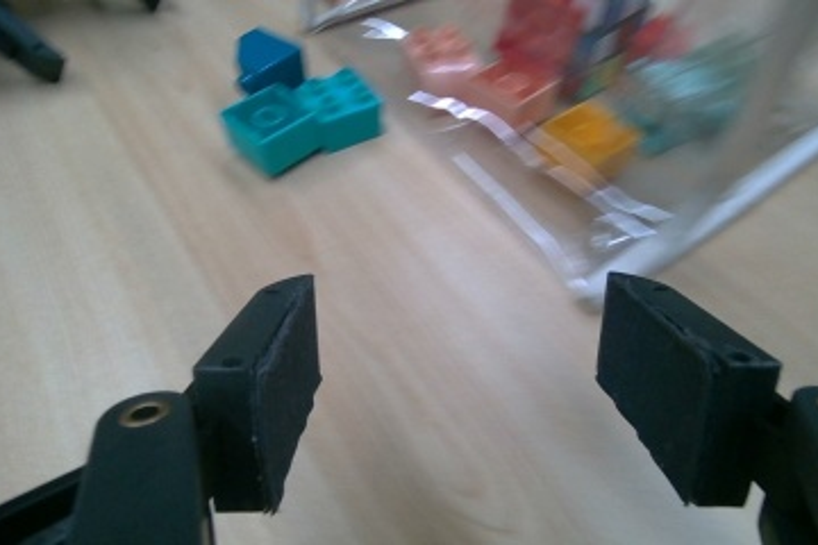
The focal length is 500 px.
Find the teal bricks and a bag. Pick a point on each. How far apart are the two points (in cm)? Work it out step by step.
Teal bricks: pixel (301, 112), depth ≈ 22.6 cm
Bag: pixel (639, 171), depth ≈ 23.5 cm
Difference across the image ≈ 16.1 cm
Depth difference = 23.5 − 22.6 = 0.9 cm
Distance = √(difference across the image² + depth difference²) = √(16.1² + 0.9²) = 16.1 cm
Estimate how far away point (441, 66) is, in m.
0.250
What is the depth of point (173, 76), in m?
0.273
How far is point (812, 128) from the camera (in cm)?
25.9
